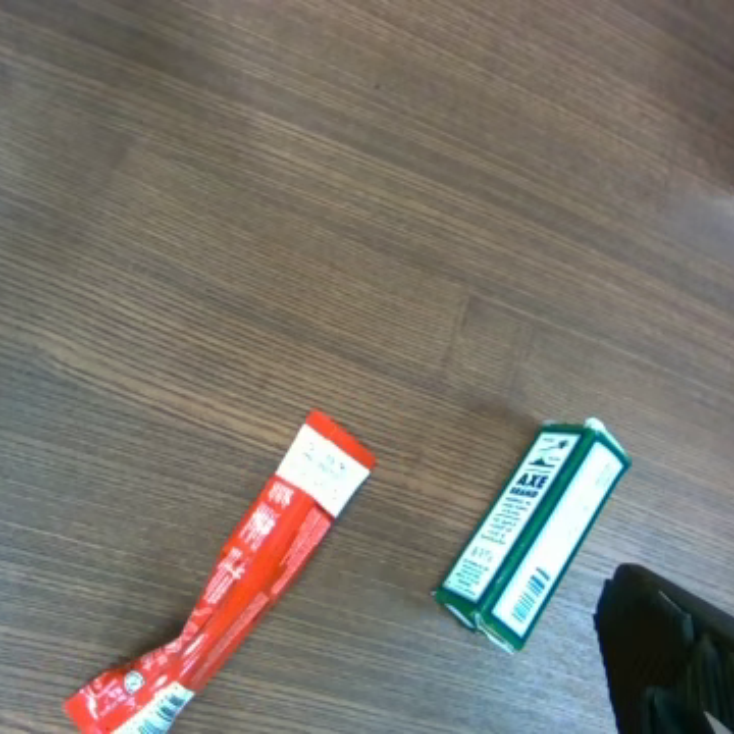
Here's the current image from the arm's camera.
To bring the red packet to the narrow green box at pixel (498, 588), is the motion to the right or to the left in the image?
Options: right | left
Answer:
right
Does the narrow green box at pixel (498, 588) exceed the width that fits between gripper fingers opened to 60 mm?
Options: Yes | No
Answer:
No
